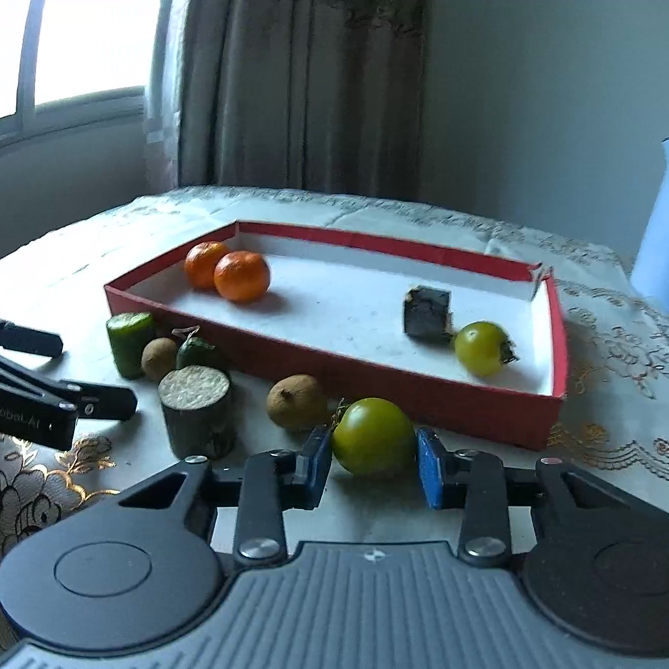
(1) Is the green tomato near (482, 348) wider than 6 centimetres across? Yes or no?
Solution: No.
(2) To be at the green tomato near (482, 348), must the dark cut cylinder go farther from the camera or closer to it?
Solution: farther
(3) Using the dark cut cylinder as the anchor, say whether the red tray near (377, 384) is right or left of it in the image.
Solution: right
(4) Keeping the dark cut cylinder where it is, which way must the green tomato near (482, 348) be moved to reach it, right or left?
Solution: left
